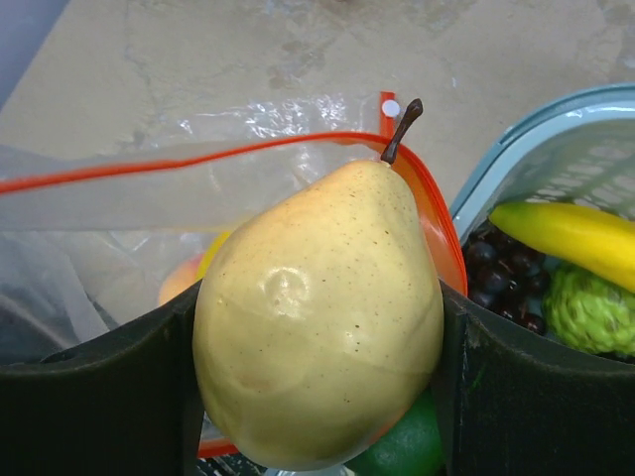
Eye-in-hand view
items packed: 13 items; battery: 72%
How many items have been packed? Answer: 13 items have been packed.
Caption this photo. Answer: A gripper holds a yellow pear over an open clear bag, beside a basket of fruit.
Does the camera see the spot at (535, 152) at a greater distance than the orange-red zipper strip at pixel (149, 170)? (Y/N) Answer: N.
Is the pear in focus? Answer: Yes, the pear looks fairly sharp and clear.
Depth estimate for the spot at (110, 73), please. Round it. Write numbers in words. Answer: Forty-two centimetres.
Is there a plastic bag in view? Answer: Yes, a clear one.
